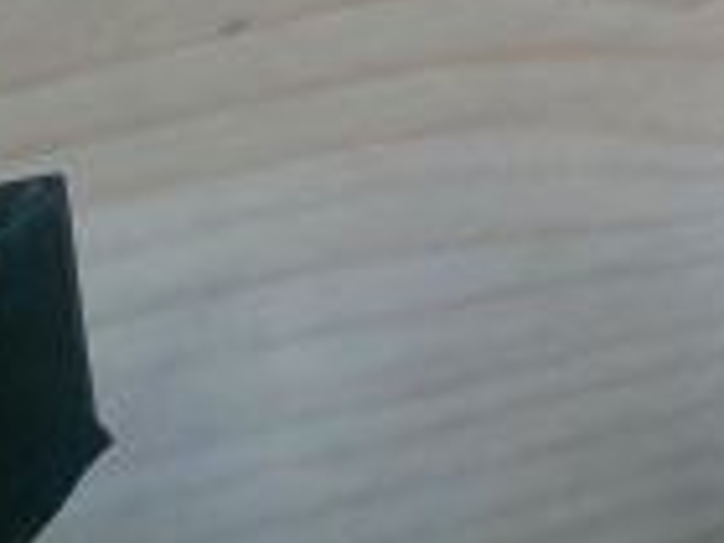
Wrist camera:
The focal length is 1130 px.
camera depth of point <674, 354> (inches) = 5.2
depth order point <142, 168> vs point <612, 447> - farther = point <142, 168>
farthest of point <131, 121> and point <395, 385> = point <131, 121>
